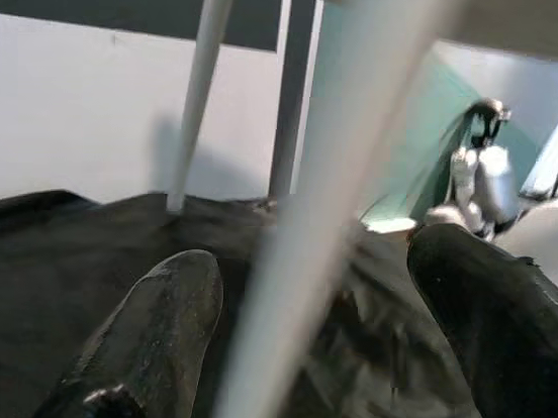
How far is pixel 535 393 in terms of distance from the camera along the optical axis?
0.198 feet

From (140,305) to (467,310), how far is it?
0.061m

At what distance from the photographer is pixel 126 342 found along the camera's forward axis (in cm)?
6.4

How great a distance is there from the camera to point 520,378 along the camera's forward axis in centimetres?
6.3

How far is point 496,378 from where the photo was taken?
6.7 cm

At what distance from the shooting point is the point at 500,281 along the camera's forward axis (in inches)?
2.87

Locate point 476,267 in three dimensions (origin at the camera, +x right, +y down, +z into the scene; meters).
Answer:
(0.039, 0.012, 0.081)

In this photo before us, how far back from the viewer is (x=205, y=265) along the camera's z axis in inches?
3.75

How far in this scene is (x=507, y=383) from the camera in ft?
0.213

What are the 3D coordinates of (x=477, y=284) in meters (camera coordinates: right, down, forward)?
(0.038, 0.015, 0.078)

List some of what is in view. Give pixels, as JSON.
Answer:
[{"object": "blurred leg", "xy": [358, 138]}]

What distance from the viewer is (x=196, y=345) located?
83mm

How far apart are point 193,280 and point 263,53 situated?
0.880 meters
